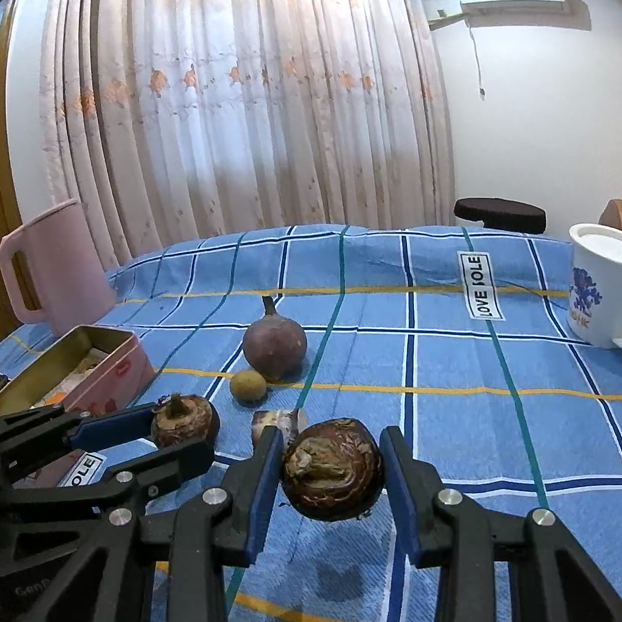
Project the centers of the brown fruit at (274, 339) and the white mug onto the image's horizontal axis. Which end of the resulting interval, left or right, comes from the brown fruit at (274, 339)?
A) left
B) right
-> A
Would the pink jug have to move leftward in the image to sit directly above or below the brown fruit at (274, 339)?
A) yes
B) no
-> B
Which would survive longer if the image were gradually cropped from the right: the white mug or the pink jug?
A) the pink jug
B) the white mug
-> A
Towing the pink jug and the brown fruit at (274, 339) away from the lens together, is the brown fruit at (274, 339) the trailing one?
A) yes
B) no
-> A
